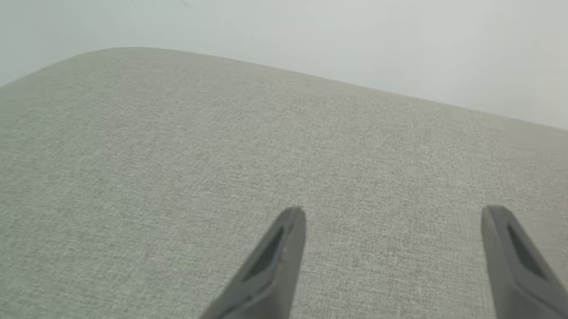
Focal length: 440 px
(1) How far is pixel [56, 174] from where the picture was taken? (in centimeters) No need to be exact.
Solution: 31 centimeters
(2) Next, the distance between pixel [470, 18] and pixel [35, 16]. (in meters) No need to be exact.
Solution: 0.62 meters
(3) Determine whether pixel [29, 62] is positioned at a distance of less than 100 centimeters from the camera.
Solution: Yes
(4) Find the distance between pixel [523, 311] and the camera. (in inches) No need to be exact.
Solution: 3 inches
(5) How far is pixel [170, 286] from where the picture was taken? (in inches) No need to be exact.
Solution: 9 inches
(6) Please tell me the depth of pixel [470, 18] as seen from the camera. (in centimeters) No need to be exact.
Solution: 57 centimeters
